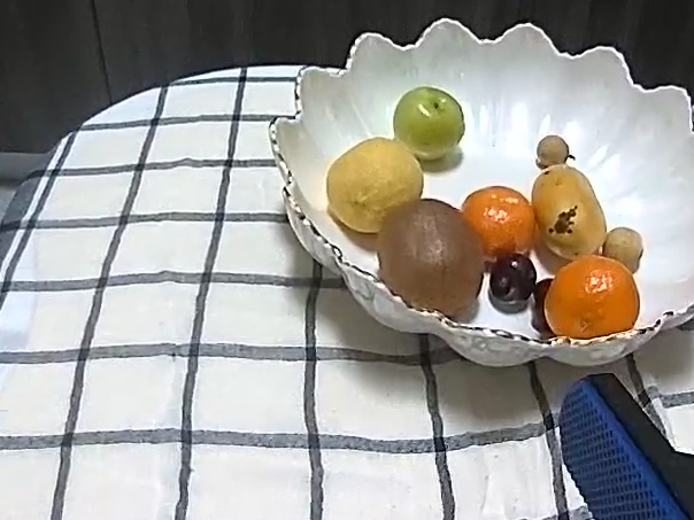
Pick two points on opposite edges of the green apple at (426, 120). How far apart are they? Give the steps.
Physical span ≈ 5.3 cm
Edges: (400, 96), (459, 151)
Span in the image = √((459 − 400)² + (151 − 96)²) = 81 px
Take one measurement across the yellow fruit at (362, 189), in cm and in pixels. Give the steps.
Physical span ≈ 5.8 cm
Edges: (331, 215), (409, 152)
Span in the image = √((409 − 331)² + (215 − 152)²) = 100 px
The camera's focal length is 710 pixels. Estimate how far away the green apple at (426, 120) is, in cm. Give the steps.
Distance from the camera = focal length × physical span ÷ span in the image = 710 × 5.3 ÷ 81 = 46.5 cm
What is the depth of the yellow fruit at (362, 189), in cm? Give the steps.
Distance from the camera = focal length × physical span ÷ span in the image = 710 × 5.8 ÷ 100 = 41.2 cm
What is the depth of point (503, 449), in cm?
31.4
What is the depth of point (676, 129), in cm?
41.8
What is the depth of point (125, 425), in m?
0.33
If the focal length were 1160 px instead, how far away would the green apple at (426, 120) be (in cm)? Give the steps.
Distance from the camera = focal length × physical span ÷ span in the image = 1160 × 5.3 ÷ 81 = 75.9 cm
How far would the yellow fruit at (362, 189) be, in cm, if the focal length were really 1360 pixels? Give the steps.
Distance from the camera = focal length × physical span ÷ span in the image = 1360 × 5.8 ÷ 100 = 78.9 cm
